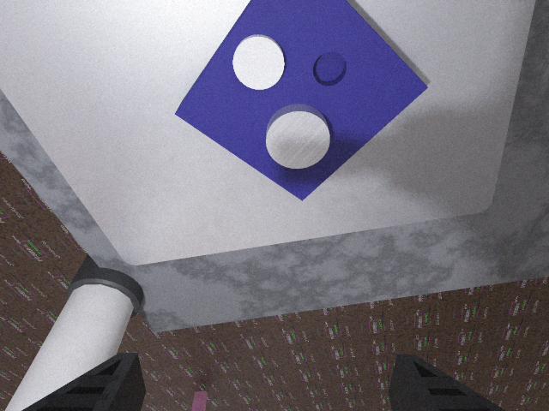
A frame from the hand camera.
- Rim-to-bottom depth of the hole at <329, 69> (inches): 0.4
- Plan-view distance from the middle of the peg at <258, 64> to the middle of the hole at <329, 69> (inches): 2.0
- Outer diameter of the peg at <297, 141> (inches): 2.0
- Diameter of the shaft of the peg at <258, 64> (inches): 1.4
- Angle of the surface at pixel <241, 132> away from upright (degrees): 90
